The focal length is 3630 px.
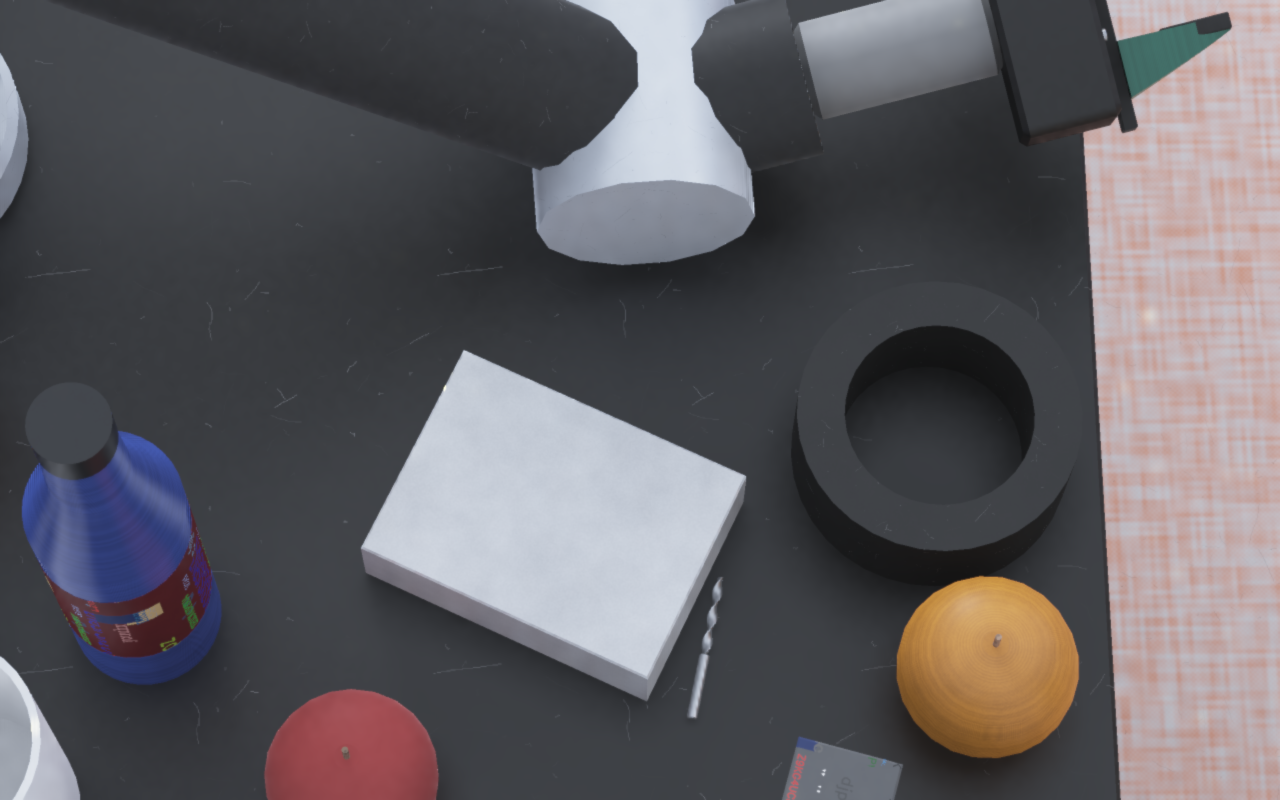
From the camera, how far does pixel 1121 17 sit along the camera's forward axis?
2366 mm

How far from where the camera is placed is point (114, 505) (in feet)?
4.252

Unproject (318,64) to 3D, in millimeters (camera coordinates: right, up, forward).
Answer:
(-121, 126, 1366)

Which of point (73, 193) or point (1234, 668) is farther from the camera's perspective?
point (1234, 668)

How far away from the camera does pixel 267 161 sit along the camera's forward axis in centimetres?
153.6

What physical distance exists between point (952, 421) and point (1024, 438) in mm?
33

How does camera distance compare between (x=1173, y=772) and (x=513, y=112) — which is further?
(x=1173, y=772)

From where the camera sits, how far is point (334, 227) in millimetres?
1526

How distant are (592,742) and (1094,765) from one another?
0.658 ft

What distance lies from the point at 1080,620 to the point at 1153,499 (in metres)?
0.796

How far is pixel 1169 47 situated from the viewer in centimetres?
146.0

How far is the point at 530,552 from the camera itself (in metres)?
1.442

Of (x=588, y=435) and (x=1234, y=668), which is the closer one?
(x=588, y=435)

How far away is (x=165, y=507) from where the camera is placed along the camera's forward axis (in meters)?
1.324

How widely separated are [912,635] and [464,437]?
19.7cm

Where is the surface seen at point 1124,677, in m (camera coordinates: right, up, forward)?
(0.296, -0.169, 2.216)

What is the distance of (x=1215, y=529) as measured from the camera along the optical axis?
224.8 cm

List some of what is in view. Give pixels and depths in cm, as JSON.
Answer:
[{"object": "box", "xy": [554, 524], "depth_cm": 144.6}]
